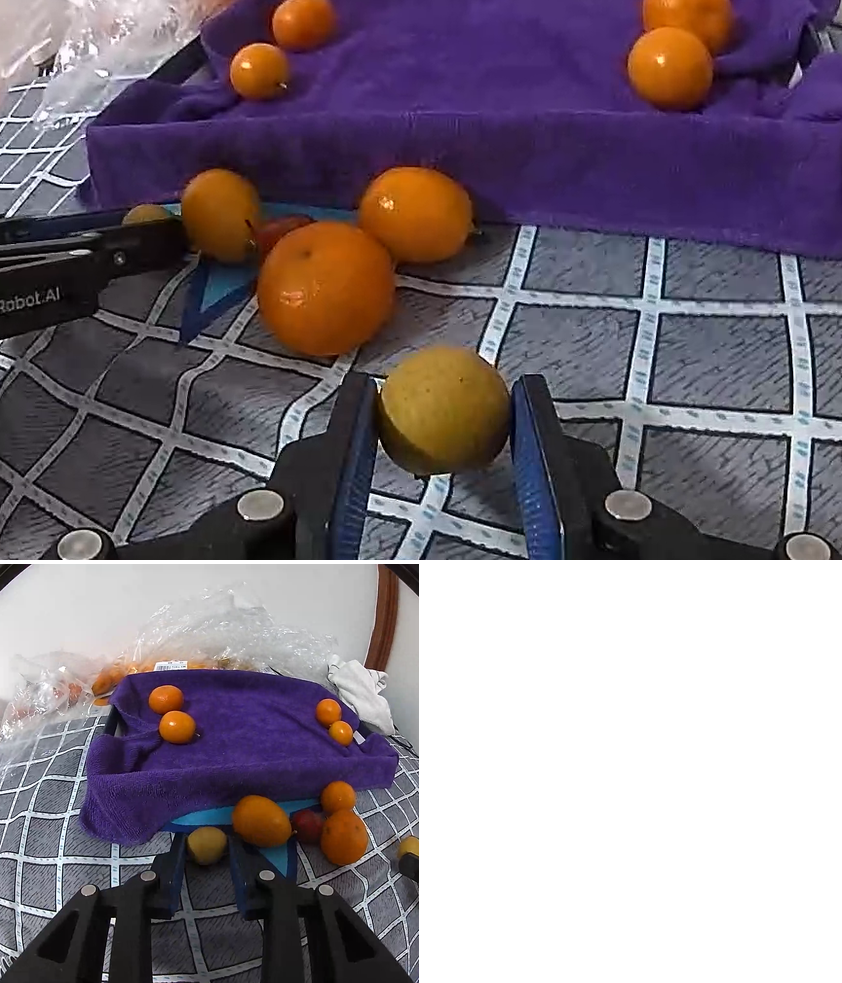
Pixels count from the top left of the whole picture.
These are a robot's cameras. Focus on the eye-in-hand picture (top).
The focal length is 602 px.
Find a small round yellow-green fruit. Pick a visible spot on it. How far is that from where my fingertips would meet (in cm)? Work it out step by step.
Where the fingertips would meet: at (447, 404), depth ≈ 12.9 cm
Small round yellow-green fruit: at (445, 410), depth ≈ 10.5 cm
Forward = object depth − fingertip depth = 10.5 − 12.9 = -2.4 cm
Right of the fingertips ≈ -0.1 cm
Down from the fingertips ≈ -0.5 cm
Distance = √(forward² + right² + down²) = √((-2.4)² + (-0.1)² + (-0.5)²) = 2.5 cm
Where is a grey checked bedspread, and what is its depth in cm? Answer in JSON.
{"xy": [823, 405], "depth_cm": 12.4}
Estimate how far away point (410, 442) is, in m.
0.11
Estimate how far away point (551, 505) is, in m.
0.08
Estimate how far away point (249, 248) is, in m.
0.21
